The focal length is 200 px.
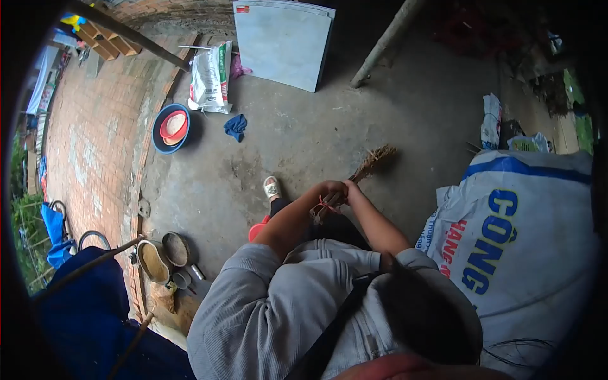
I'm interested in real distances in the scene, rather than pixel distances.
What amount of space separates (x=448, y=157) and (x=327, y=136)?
0.991 meters

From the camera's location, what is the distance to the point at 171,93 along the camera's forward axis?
1.243m

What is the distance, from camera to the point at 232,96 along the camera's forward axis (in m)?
1.268

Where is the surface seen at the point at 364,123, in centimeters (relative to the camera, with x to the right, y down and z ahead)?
(38.4, -44.9, 125.3)

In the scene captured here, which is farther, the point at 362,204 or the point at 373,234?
the point at 362,204

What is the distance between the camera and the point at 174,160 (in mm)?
1324

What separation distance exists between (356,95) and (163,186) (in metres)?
1.707

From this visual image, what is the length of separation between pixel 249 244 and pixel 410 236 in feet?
4.395

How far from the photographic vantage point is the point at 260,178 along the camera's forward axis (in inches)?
53.18

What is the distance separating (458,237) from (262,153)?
156.3 cm

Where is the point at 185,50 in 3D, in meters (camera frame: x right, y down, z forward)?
(-1.065, -1.204, 1.117)

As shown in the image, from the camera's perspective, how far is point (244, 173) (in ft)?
4.413

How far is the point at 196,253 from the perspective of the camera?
4.610 ft

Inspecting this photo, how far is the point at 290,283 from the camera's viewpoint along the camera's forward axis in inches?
8.88

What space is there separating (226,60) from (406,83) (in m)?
1.305

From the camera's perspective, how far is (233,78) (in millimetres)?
1219

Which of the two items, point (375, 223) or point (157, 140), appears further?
point (157, 140)

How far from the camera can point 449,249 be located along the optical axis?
3.717 feet

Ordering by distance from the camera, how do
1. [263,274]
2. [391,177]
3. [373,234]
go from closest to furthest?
[263,274] < [373,234] < [391,177]

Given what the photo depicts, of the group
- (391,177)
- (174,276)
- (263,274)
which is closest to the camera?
(263,274)

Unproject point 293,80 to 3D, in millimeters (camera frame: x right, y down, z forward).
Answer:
(-100, -742, 1192)

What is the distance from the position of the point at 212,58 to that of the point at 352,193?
139.3cm
